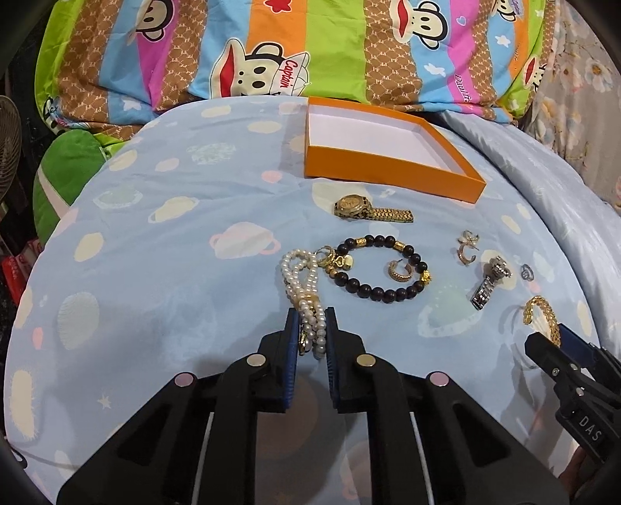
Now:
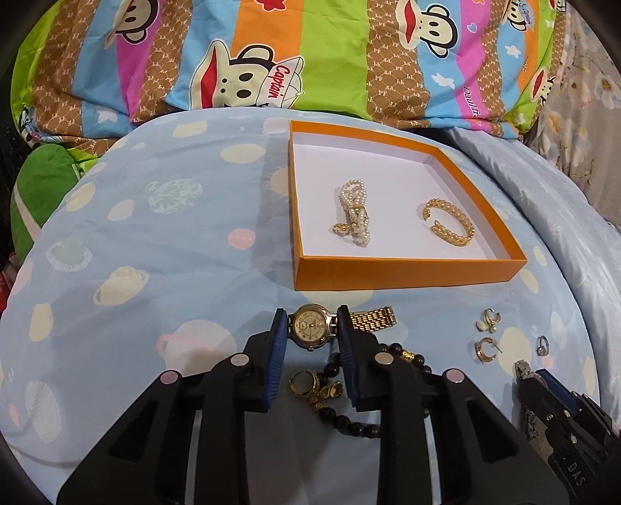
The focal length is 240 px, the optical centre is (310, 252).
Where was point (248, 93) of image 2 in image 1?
[263, 84]
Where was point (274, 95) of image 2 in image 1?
[285, 85]
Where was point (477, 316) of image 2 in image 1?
[457, 234]
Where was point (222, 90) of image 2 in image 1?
[239, 82]
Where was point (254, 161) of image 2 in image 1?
[275, 131]
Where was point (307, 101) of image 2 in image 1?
[314, 90]
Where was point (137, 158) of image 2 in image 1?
[173, 132]
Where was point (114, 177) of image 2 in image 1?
[154, 145]
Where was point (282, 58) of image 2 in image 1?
[290, 53]
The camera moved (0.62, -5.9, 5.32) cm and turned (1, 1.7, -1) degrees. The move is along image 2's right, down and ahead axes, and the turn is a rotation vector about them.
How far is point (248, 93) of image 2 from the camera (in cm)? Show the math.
Same point in image 1: (263, 84)
Lens distortion: too large to triangulate
Depth by eye ≈ 35.8 cm
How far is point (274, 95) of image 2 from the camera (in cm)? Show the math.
Same point in image 1: (285, 85)
Lens distortion: too large to triangulate
Depth by eye ≈ 36.3 cm
